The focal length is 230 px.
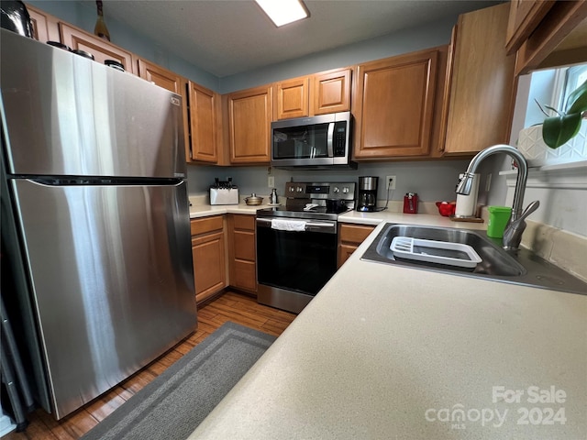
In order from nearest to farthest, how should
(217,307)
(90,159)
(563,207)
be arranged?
(563,207) → (90,159) → (217,307)

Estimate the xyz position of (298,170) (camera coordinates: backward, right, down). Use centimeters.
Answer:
(-239, 5, -51)

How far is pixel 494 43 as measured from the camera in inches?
49.4

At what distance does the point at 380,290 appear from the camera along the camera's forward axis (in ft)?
1.66

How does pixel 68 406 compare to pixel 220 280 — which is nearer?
pixel 68 406

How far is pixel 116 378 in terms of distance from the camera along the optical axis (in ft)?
3.93

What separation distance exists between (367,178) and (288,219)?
0.77m

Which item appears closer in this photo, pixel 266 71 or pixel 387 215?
pixel 387 215

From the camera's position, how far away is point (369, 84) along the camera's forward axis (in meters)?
1.74

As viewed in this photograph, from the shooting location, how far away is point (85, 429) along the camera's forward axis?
1.03m

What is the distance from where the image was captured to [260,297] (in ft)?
6.79

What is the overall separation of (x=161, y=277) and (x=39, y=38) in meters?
1.39

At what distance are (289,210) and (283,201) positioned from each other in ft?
1.91

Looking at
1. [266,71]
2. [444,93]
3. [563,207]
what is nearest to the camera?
[563,207]

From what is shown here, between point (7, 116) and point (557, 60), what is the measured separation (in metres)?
1.69

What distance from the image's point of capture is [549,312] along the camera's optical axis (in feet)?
1.40

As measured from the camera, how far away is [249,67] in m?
2.41

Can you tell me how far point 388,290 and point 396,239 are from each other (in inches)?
20.4

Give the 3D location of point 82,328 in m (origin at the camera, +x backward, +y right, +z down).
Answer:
(-1.05, -0.96, 0.49)

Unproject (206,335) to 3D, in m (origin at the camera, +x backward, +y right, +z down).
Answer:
(-1.67, -0.62, 0.83)

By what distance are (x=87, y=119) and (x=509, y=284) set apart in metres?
1.58

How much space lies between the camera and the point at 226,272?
221 centimetres
